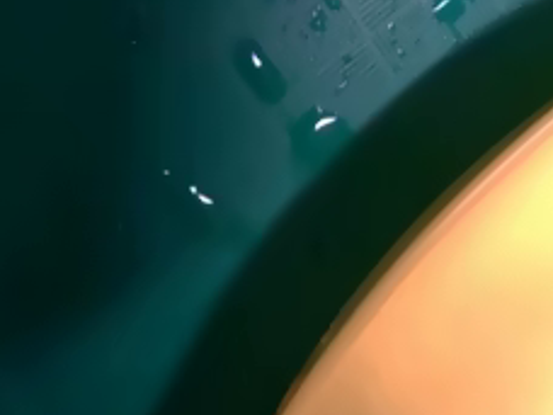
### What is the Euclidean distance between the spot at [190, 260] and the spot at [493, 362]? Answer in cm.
around 3.9 cm

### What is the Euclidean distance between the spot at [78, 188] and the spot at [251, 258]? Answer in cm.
around 1.9 cm

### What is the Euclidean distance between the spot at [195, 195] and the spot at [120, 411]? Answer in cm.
around 2.6 cm

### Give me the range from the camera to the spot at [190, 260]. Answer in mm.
around 84 mm

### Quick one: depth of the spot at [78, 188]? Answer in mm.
around 80 mm

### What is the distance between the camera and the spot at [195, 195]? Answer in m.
around 0.082 m

